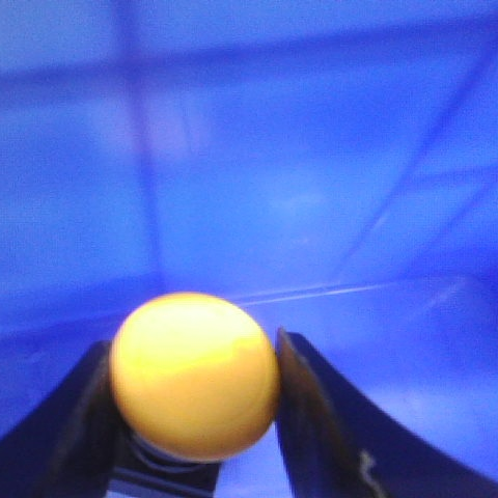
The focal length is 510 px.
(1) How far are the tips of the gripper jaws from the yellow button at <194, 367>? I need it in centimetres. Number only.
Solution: 1.0
